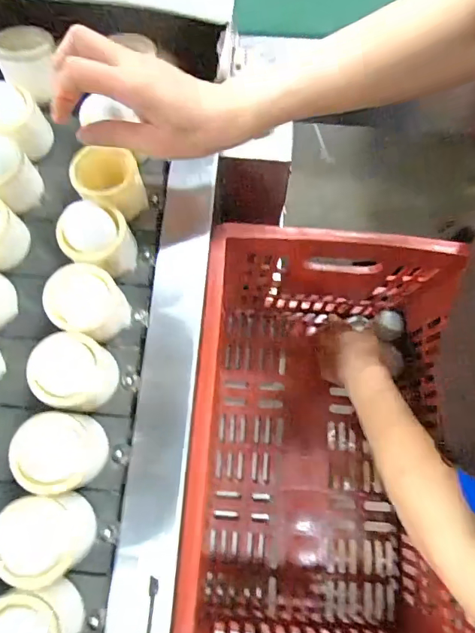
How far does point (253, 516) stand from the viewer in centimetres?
58.6

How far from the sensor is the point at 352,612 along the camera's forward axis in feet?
1.814

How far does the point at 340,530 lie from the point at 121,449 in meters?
0.369

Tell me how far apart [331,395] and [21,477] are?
441 mm

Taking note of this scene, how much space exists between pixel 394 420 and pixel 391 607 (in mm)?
316

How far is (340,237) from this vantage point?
455 millimetres

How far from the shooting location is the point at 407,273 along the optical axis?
1.659ft

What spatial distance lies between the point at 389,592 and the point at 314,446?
20.7cm

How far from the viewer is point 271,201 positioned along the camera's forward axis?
0.511 metres

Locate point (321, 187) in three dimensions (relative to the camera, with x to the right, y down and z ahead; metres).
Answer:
(0.296, -0.456, 1.489)

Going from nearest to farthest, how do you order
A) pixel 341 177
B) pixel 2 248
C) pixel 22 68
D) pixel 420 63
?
pixel 420 63 → pixel 2 248 → pixel 22 68 → pixel 341 177

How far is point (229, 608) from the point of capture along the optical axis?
55.6 cm

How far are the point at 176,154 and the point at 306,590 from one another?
0.563 m

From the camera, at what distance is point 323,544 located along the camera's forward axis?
581mm

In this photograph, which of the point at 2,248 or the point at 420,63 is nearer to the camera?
the point at 420,63

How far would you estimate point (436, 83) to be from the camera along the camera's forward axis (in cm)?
34.8

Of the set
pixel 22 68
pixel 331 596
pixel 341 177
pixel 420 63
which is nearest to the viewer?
pixel 420 63

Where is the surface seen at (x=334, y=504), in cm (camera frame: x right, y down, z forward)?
(13.7, 26.4, 59.3)

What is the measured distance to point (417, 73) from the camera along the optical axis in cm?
33.9

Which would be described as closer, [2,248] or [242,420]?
[2,248]

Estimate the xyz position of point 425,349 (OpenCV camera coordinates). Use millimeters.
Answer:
(243, 43, 545)

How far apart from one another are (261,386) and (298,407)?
65 millimetres

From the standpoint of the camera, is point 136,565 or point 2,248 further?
point 136,565
